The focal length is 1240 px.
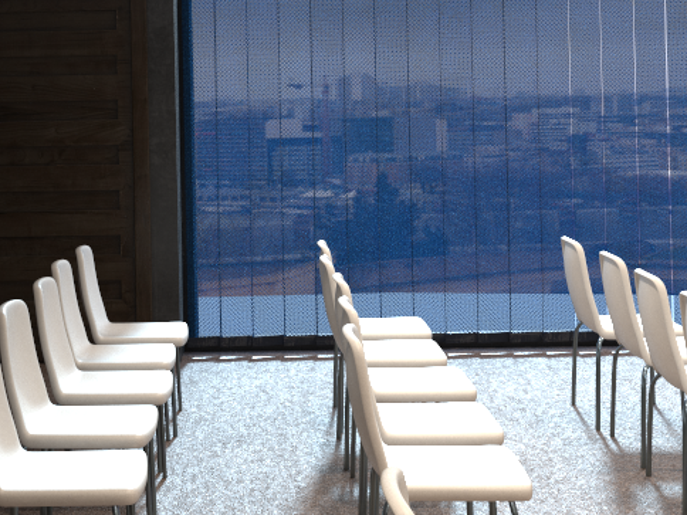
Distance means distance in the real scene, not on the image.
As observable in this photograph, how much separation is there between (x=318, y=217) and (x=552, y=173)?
59.6 inches

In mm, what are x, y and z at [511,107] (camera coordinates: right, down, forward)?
(1069, -962, 7997)

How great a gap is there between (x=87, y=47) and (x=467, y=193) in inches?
102

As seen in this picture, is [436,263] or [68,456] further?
[436,263]

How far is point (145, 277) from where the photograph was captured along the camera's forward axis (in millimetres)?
7757

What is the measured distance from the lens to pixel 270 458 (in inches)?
228

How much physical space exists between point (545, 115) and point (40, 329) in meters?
4.13

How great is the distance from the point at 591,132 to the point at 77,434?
468cm

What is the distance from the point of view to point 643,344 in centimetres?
566

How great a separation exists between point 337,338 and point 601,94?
10.5 feet

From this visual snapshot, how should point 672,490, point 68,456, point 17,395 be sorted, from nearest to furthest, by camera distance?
point 68,456, point 17,395, point 672,490

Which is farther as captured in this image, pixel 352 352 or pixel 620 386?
pixel 620 386

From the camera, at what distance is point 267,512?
5.06m

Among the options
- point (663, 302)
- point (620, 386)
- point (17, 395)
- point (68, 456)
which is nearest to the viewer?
point (68, 456)

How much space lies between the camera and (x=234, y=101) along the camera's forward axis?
25.9ft

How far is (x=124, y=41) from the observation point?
760 cm

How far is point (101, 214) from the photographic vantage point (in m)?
7.72

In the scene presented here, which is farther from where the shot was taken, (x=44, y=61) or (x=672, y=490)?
(x=44, y=61)

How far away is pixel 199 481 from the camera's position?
5.45 meters

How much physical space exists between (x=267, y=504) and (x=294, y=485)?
26cm

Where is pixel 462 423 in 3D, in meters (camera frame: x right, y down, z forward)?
(0.41, 0.58, 4.61)

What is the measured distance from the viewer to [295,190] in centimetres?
798

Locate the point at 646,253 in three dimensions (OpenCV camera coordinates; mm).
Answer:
(1907, -46, 8155)
